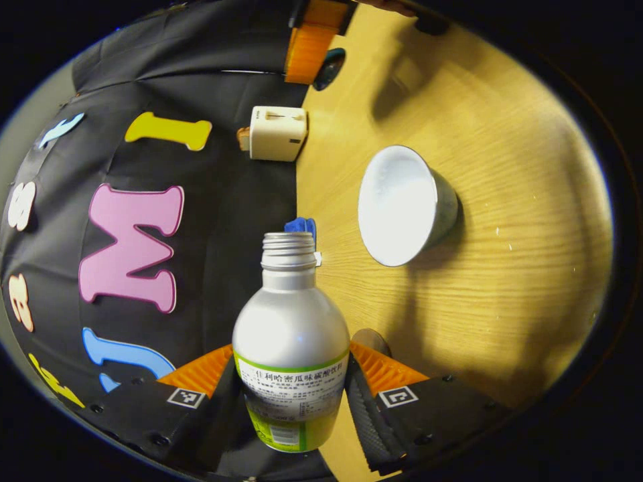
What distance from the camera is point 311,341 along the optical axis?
0.082 meters

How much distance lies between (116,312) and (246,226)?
0.425m

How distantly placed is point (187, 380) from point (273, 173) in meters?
0.609

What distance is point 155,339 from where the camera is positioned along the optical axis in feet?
1.083

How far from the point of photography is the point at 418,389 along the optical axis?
0.066 metres

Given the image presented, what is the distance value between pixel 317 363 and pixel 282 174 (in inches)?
23.84

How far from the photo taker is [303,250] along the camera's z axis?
9.7cm

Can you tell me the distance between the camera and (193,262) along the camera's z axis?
0.425m

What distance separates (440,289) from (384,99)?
0.235 meters

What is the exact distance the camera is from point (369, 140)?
0.793ft

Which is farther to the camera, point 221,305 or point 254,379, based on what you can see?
point 221,305

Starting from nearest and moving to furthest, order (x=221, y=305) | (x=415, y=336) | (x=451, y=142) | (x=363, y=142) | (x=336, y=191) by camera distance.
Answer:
(x=451, y=142), (x=415, y=336), (x=363, y=142), (x=336, y=191), (x=221, y=305)

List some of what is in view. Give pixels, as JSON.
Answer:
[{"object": "water bottle", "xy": [291, 321]}, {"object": "table", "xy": [499, 281]}, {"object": "teacup", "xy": [406, 204]}]

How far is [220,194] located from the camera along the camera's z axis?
0.503 metres

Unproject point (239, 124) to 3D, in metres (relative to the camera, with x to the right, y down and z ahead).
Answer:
(-0.232, -0.406, 0.523)

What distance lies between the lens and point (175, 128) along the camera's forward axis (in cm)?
45.1

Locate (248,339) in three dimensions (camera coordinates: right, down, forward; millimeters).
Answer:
(-31, 51, 83)

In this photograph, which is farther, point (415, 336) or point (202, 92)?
point (202, 92)
